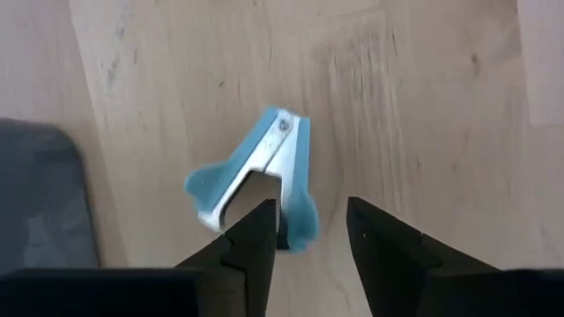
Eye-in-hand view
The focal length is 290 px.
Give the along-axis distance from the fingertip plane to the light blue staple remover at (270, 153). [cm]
Along where the gripper points, the separation between its tips and the light blue staple remover at (270, 153) is 1.0 centimetres.
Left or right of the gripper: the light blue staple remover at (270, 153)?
Relative to my fingers, the light blue staple remover at (270, 153) is on my left.
